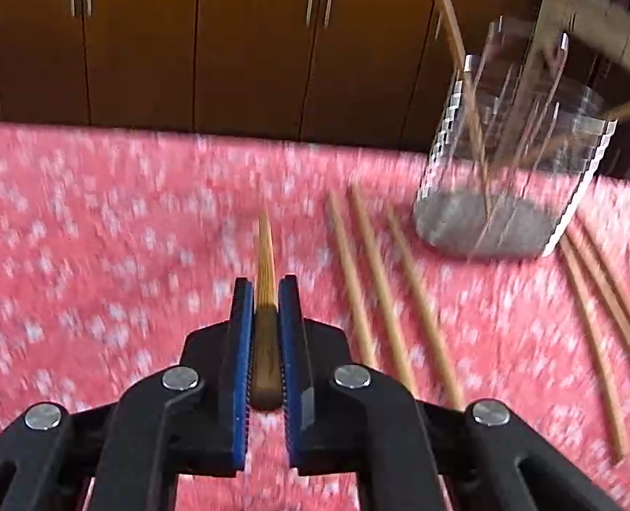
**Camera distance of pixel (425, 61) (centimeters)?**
Pixel (425, 61) is at a depth of 139.0 centimeters.

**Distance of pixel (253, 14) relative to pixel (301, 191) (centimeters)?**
Taking depth into account, pixel (301, 191) and pixel (253, 14) are 109.1 centimeters apart.

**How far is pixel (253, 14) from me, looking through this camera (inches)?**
From the lens, pixel (253, 14) is about 47.6 inches away.

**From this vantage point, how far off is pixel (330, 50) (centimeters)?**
The camera sees pixel (330, 50) at a depth of 132.7 centimeters.

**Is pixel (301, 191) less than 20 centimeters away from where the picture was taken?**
no

